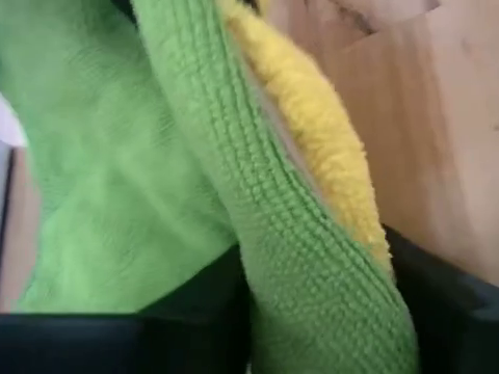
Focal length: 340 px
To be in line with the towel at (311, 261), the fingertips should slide 0.5cm left.
